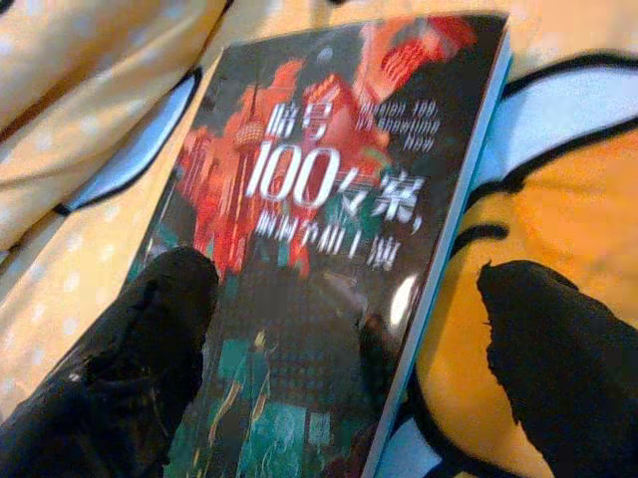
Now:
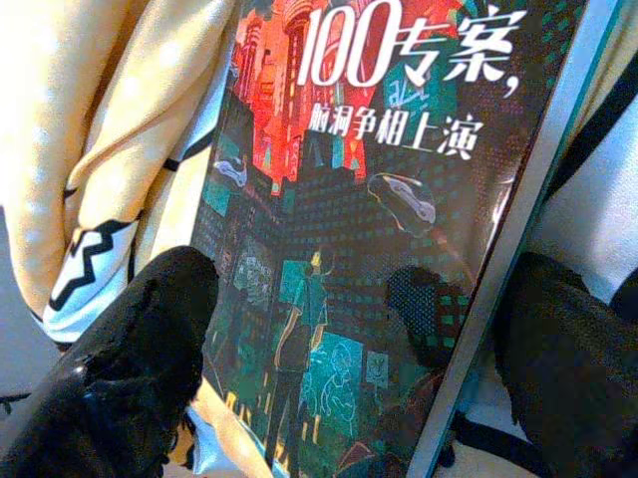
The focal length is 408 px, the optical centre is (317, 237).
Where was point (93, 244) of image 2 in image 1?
out of view
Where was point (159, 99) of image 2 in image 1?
[68, 156]
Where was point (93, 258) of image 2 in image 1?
out of view
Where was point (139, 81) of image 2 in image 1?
[53, 138]
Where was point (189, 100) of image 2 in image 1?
[95, 162]
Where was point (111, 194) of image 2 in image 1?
out of view
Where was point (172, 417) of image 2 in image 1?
on the gripper
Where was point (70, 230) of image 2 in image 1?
out of view
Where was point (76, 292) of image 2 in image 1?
out of view
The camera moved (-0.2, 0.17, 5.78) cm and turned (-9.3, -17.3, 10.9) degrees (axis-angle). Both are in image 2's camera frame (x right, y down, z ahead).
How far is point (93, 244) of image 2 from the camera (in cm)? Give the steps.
In image 1: out of view, so can't triangulate
Depth ≈ 22.4 cm
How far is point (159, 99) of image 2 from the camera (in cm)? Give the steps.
In image 1: (68, 156)
Lens distortion: small
Corrected for the turn = (68, 156) rotated by (9.3, 17.3, -10.9) degrees = (193, 133)
Parallax in x = 193 - 159 = 34 px
Pixels from centre = 193 - 317 = -124 px
Depth = (focal length * move right - pixels from centre * move ahead) / parallax = (408 * (-0.2) - (-124) * 5.78) / 34 = (-81.6 - (-716.72)) / 34 = 635.12 / 34 = 18.7 cm
